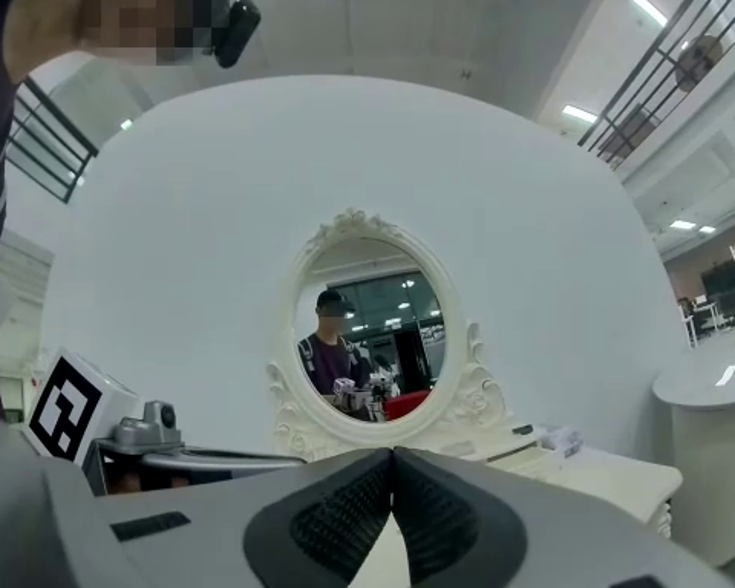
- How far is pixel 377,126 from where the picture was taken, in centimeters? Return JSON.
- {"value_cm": 64.5}
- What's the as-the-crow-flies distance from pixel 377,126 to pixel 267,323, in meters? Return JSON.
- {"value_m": 0.641}
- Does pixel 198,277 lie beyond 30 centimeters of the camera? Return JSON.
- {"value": true}
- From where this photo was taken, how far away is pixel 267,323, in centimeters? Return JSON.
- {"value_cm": 53.4}
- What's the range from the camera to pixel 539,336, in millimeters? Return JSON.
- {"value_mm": 482}
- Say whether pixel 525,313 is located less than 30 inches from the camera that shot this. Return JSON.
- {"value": true}
